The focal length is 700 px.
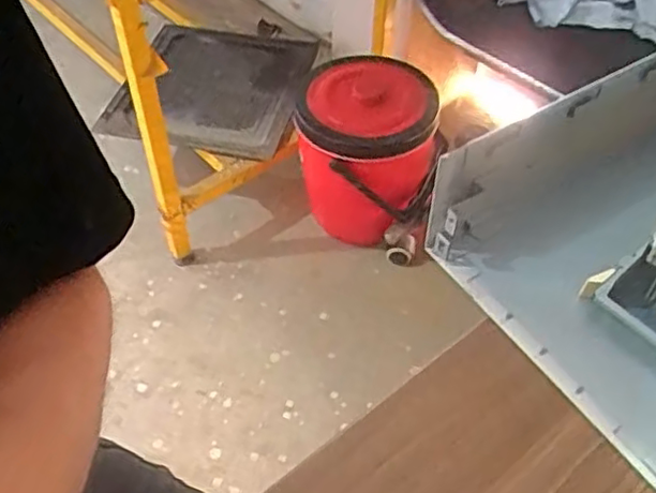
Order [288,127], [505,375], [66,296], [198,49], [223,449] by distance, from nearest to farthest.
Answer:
[66,296], [505,375], [223,449], [288,127], [198,49]

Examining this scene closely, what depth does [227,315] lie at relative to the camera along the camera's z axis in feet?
3.915

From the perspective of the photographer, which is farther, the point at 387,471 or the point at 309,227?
the point at 309,227

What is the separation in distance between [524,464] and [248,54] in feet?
4.008

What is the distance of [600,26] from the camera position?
3.416ft

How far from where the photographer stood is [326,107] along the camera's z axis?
1099 mm

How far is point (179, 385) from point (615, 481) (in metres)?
0.895

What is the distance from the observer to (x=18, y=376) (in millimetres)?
240

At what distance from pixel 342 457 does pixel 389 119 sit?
0.869m

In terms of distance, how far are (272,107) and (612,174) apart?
2.940 ft

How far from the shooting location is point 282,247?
1294mm

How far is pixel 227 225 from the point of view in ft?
4.397

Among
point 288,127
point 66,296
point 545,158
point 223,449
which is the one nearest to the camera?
point 66,296

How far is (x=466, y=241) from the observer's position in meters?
0.387

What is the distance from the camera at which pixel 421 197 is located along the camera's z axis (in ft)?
4.209

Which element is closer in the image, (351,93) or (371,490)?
(371,490)

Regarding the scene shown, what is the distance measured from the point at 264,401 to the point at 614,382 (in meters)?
0.818

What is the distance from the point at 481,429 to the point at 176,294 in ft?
3.144

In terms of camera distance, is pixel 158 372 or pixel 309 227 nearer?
pixel 158 372

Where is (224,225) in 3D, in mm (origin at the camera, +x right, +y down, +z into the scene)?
(-199, -40, 1340)

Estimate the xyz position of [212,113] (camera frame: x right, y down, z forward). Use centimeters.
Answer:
(-20.9, -24.2, 126.7)

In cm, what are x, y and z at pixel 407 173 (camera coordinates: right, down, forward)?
(13.7, -12.6, 120.1)

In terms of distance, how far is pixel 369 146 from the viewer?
1123 millimetres
